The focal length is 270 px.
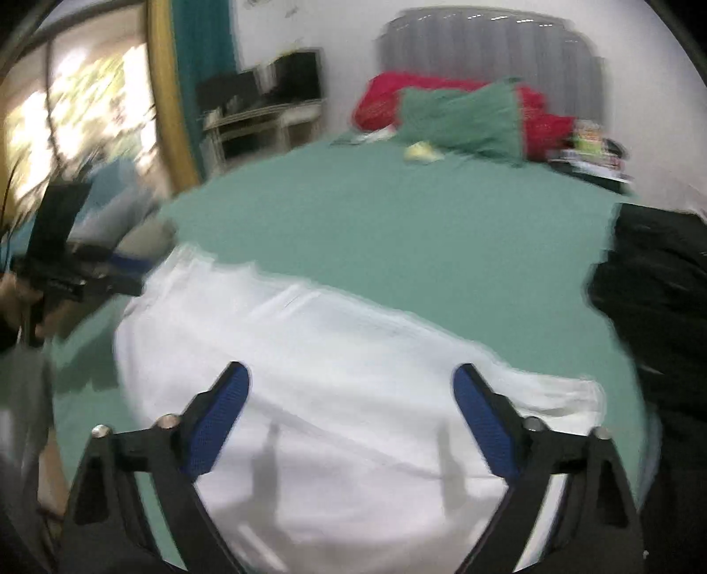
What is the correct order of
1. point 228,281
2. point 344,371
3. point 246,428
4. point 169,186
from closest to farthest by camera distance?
point 246,428, point 344,371, point 228,281, point 169,186

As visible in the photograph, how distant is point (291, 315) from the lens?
11.15 inches

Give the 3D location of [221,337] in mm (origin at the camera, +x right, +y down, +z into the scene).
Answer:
(-140, 46, 265)

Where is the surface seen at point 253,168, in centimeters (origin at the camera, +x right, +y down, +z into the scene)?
(-40.5, -51.2, 98.1)

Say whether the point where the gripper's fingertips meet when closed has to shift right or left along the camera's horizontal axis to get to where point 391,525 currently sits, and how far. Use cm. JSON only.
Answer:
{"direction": "right", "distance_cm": 2.2}

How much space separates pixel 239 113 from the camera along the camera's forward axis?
1.452 m

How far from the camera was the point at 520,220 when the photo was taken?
46.3 centimetres

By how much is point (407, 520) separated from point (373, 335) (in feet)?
0.526

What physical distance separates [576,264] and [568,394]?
0.985 feet

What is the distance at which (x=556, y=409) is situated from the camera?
0.497ft

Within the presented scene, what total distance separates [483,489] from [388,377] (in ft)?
0.381

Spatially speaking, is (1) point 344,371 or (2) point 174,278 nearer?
(1) point 344,371

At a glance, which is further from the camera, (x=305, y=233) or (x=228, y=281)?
(x=305, y=233)

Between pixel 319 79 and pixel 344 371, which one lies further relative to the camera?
pixel 319 79

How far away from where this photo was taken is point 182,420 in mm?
65

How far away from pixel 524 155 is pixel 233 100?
70.19 inches

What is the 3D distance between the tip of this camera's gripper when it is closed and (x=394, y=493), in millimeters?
93

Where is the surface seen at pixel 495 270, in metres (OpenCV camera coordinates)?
(0.196, -0.032, 0.340)

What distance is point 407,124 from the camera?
1.081 m

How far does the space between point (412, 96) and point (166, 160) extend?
61.12 inches

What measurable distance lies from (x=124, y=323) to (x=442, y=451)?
416 millimetres

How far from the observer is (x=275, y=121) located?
155.1 centimetres

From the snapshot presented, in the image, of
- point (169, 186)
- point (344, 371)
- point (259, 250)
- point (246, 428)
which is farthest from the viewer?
point (169, 186)

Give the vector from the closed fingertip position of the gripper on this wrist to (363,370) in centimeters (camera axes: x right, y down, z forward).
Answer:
(0.7, 2.6, 8.9)

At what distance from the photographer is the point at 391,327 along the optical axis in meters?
0.250

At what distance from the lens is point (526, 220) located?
1.519ft

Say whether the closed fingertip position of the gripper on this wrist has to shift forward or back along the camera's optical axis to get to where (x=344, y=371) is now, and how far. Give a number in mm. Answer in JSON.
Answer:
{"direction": "forward", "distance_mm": 90}
